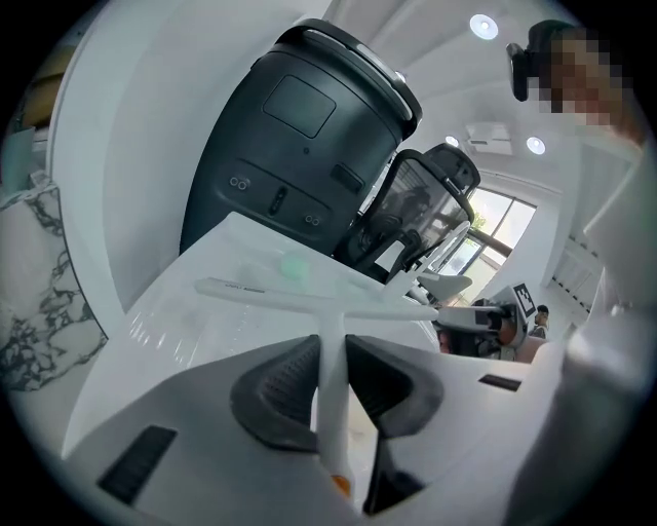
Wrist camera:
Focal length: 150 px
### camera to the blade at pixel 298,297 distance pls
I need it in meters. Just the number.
0.128

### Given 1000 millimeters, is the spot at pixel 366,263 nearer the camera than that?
Yes

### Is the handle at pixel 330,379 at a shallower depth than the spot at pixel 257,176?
Yes

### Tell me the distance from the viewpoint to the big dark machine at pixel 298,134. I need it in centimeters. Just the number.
31.8

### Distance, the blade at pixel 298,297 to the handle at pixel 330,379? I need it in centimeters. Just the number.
6.9

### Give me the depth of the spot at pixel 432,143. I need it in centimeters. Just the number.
366.6

